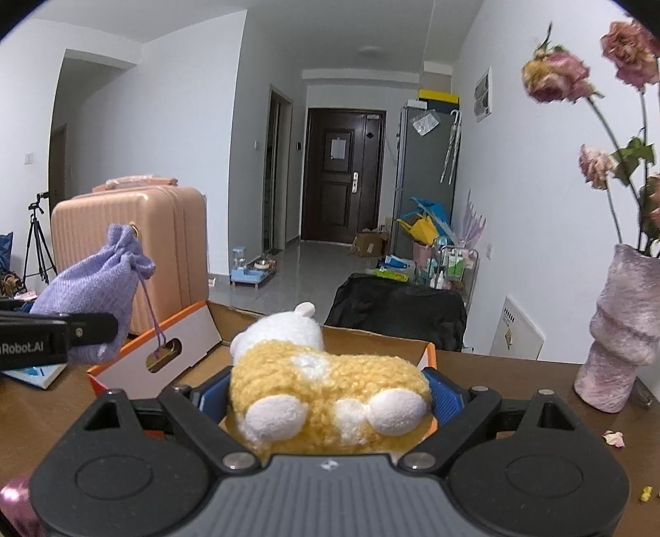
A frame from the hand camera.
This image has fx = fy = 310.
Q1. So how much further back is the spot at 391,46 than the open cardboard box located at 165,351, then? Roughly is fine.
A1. It's 222 centimeters deeper.

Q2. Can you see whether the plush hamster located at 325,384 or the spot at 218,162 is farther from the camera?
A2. Looks like the spot at 218,162.

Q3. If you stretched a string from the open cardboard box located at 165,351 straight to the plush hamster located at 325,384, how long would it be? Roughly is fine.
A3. They're about 32 centimeters apart.

